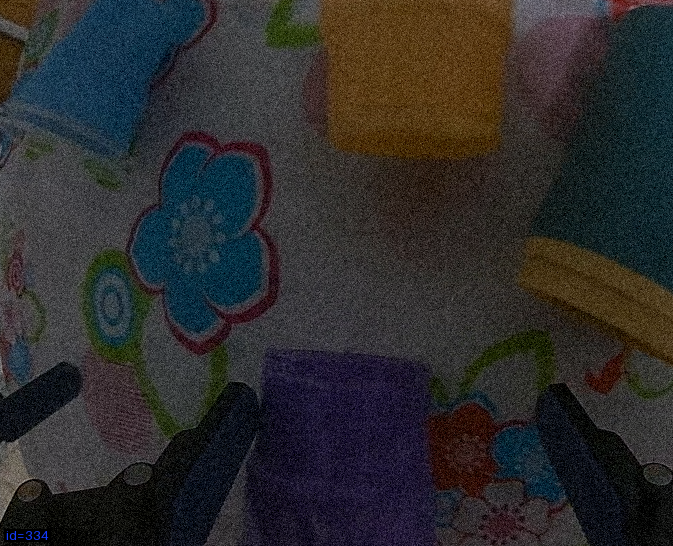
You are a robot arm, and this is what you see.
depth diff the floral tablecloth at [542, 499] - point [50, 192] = -8.5 cm
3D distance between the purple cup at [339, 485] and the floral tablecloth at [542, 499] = 9.4 cm
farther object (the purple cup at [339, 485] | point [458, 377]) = point [458, 377]
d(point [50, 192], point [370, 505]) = 25.4 cm
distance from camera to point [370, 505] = 9.8 cm
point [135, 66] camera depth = 15.7 cm
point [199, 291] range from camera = 17.8 cm
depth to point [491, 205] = 14.1 cm
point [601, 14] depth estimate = 12.5 cm
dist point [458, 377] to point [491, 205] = 6.4 cm
